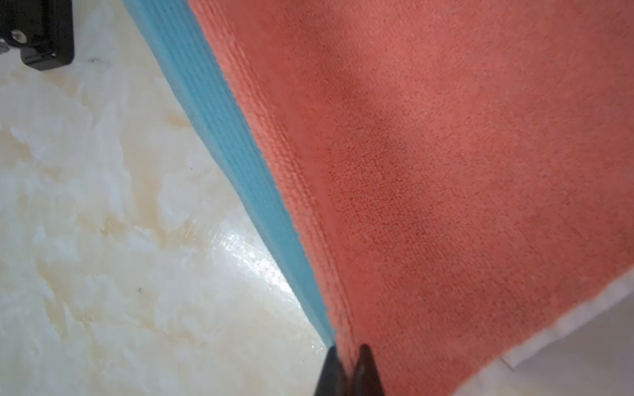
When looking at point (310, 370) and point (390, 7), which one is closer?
point (390, 7)

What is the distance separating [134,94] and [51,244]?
10.8 centimetres

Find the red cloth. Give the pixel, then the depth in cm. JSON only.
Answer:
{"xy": [479, 107], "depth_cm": 10.9}

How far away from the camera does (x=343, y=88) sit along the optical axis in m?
0.118

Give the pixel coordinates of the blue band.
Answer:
[216,107]

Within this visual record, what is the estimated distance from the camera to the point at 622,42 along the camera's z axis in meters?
0.092

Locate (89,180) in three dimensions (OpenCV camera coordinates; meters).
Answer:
(-0.136, -0.010, 0.198)

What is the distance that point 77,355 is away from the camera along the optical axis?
0.208 metres

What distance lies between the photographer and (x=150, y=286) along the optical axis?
0.610ft

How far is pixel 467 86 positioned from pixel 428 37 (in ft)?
0.077

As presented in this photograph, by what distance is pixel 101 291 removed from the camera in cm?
19.9

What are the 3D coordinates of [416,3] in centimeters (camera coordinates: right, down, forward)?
(3.9, -7.1, 11.4)

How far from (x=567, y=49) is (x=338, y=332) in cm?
11.8

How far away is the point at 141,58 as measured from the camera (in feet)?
0.594

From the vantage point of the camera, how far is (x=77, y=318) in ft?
0.678

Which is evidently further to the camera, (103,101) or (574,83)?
(103,101)

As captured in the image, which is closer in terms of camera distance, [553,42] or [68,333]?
[553,42]

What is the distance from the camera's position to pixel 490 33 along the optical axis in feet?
0.349

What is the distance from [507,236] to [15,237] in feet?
0.958
